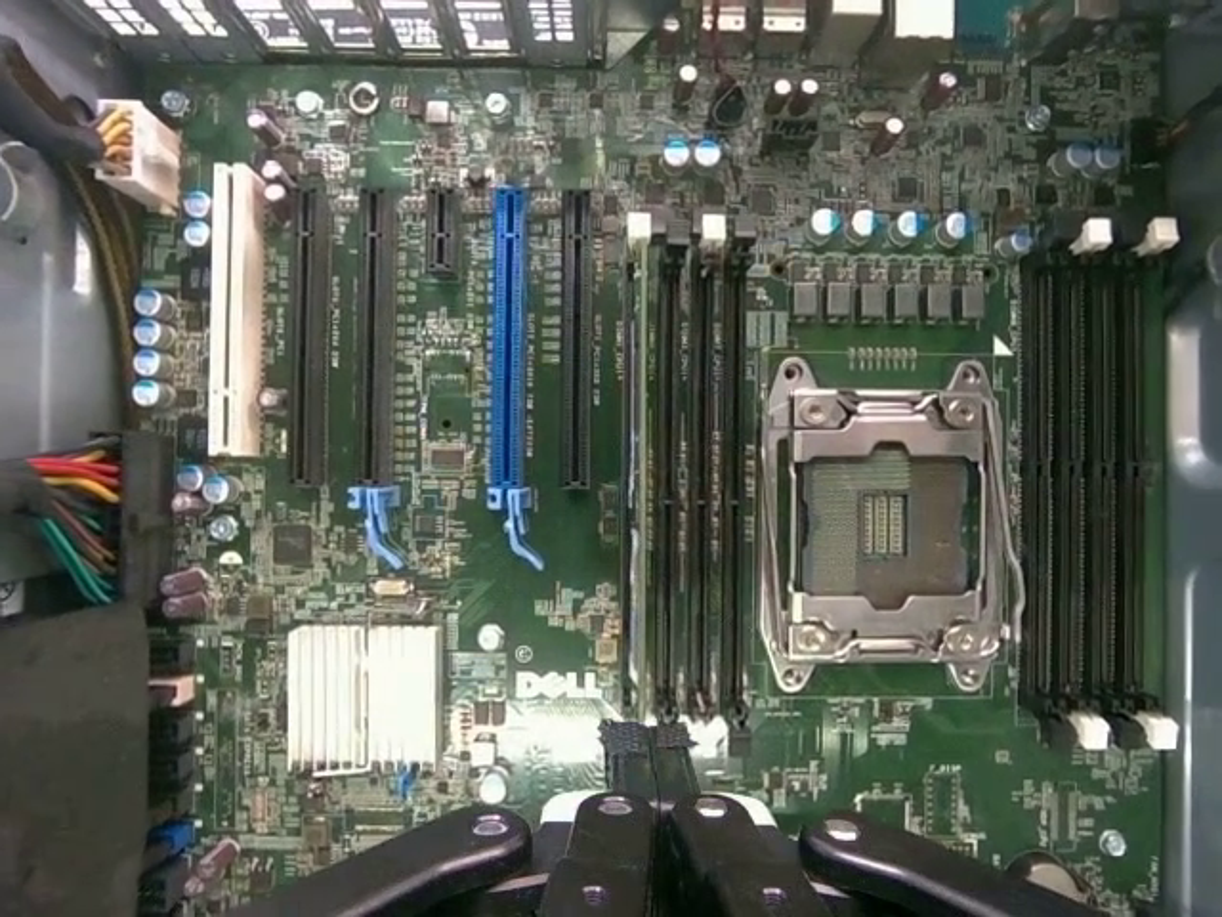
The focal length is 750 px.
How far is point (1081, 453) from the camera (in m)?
0.234
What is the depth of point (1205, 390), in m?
0.227
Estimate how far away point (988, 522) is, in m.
0.234
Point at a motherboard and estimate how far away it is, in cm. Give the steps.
Location: (659, 386)
Opposite edges: (178, 456), (1159, 456)
Apparent size = 1159 − 178 = 981 px
Real size ≈ 30.6 cm
Distance from the camera = focal length × real size ÷ apparent size = 750 × 30.6 ÷ 981 = 23.4 cm
